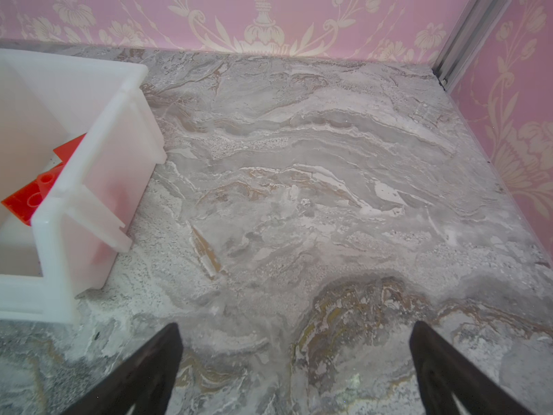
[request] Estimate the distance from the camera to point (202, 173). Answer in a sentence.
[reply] It's 248 millimetres away.
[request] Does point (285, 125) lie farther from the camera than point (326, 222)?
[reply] yep
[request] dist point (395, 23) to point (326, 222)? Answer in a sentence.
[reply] My estimate is 348 millimetres.
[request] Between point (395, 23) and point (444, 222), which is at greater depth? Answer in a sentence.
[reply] Point (395, 23) is the farther one.
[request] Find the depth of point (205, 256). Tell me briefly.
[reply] Approximately 203 millimetres.
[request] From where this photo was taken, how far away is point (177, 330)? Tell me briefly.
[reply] 98 millimetres from the camera.
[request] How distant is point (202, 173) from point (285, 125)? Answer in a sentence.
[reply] That's roughly 116 millimetres.
